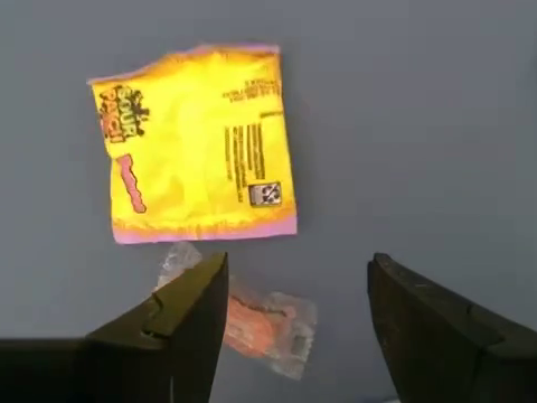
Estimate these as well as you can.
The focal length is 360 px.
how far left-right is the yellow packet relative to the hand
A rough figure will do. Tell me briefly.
4 centimeters left.
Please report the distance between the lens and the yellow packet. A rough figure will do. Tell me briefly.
Maybe 14 centimeters.
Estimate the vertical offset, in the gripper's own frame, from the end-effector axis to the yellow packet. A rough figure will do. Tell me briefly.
A correction of 4 centimeters up.
